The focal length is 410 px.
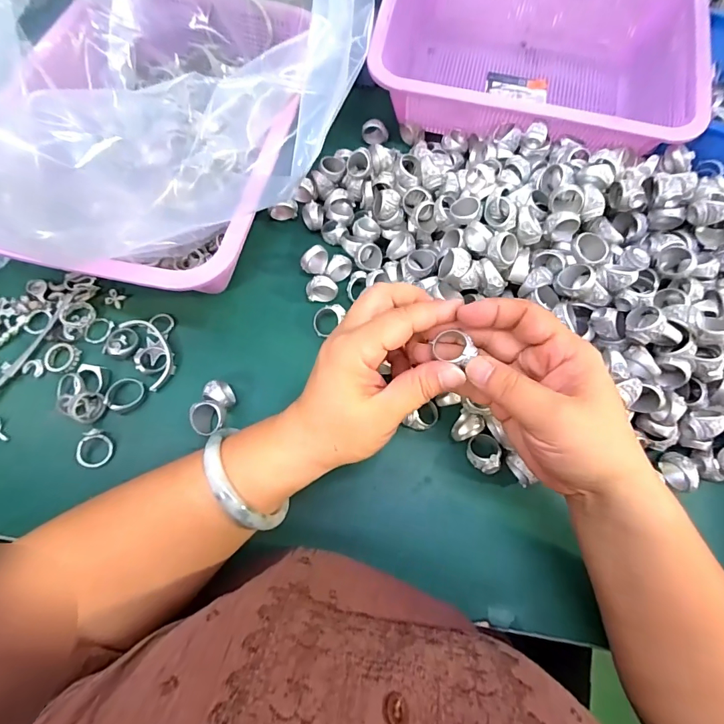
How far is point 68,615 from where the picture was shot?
0.220 meters

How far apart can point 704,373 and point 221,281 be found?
1.257 feet

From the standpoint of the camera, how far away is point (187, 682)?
0.605ft

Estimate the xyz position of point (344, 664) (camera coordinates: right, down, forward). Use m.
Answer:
(-0.007, 0.136, 0.205)

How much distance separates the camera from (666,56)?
365mm

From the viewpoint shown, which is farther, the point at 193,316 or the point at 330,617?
the point at 193,316

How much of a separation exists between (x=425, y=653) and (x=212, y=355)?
0.254 meters

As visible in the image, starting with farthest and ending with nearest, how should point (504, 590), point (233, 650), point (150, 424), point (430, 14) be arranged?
point (430, 14) → point (150, 424) → point (504, 590) → point (233, 650)

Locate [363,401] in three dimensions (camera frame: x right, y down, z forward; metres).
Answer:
(0.001, 0.020, 0.230)

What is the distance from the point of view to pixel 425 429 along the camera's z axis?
0.325 meters

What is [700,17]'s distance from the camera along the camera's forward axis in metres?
0.336

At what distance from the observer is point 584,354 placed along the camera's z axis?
21.6 centimetres

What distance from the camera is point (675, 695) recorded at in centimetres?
24.0

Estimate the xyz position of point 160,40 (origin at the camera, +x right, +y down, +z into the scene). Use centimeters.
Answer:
(-19.8, -31.9, 38.8)

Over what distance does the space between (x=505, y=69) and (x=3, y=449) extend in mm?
587

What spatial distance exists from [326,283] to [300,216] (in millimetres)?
87

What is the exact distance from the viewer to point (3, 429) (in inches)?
12.74

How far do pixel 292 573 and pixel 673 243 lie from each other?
343mm

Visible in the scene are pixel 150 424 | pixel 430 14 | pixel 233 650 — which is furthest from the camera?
pixel 430 14

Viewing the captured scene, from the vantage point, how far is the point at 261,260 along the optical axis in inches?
14.63

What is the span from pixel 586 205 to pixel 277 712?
13.51 inches

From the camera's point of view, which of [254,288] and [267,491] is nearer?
[267,491]

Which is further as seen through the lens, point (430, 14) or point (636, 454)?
point (430, 14)
